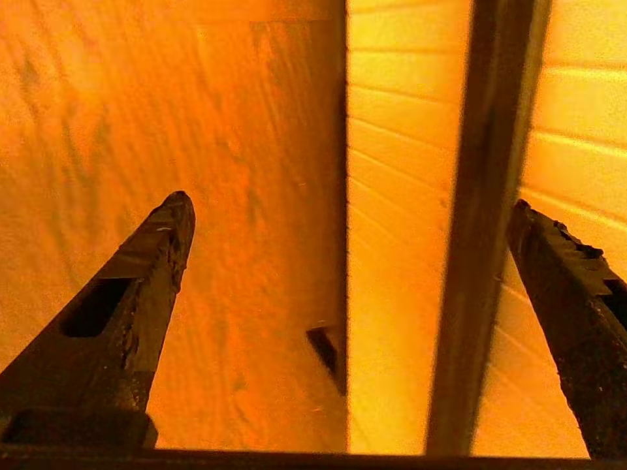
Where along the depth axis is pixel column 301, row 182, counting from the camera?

Roughly 42.5 cm

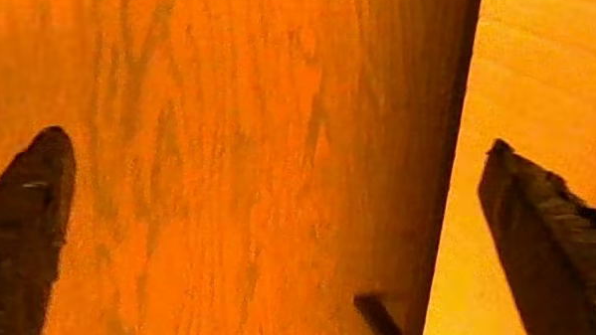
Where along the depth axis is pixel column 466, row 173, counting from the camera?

Roughly 39.7 cm

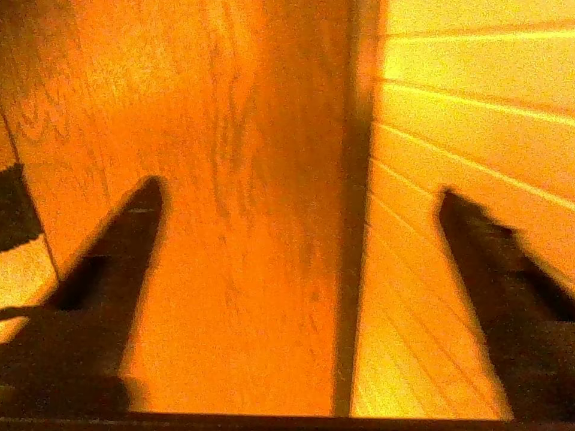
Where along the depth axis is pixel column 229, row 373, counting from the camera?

Roughly 61.0 cm

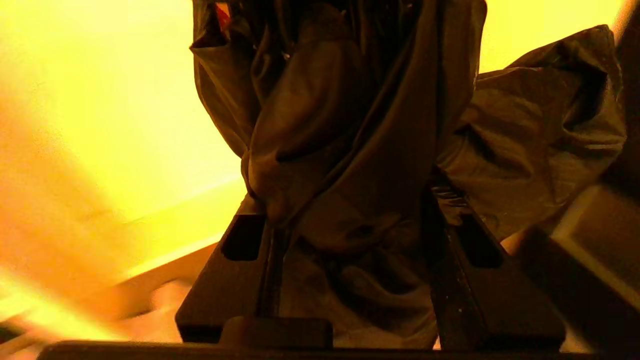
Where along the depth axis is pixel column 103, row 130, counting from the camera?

Roughly 26.6 cm

